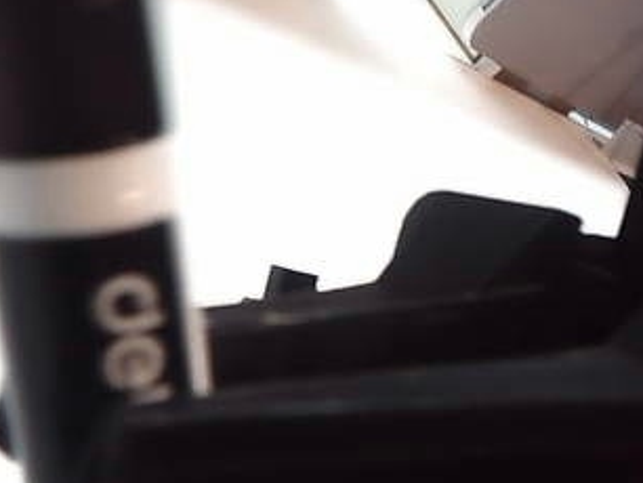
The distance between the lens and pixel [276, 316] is 9.2 cm.
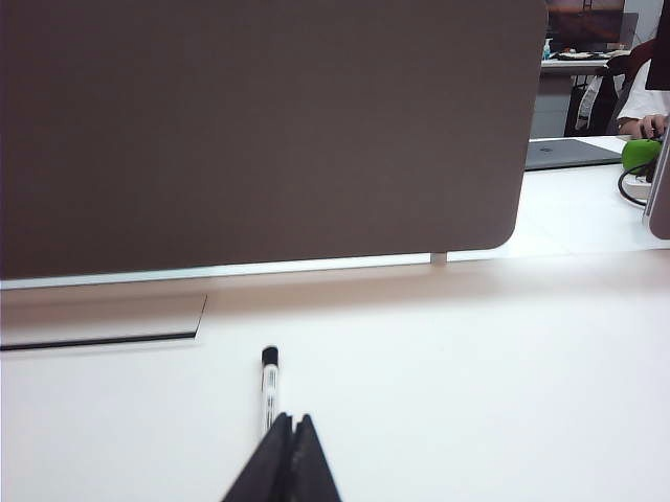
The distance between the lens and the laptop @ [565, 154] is 125.0 cm.
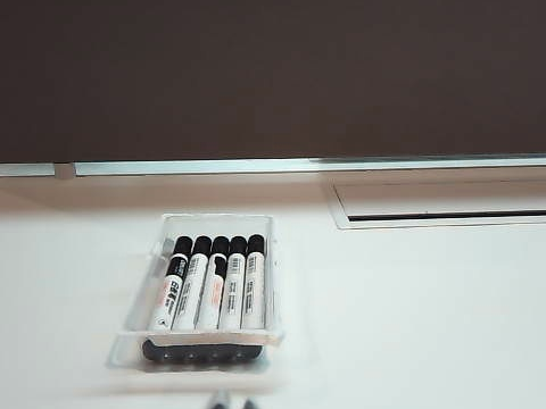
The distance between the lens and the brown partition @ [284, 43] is 55.4 cm.
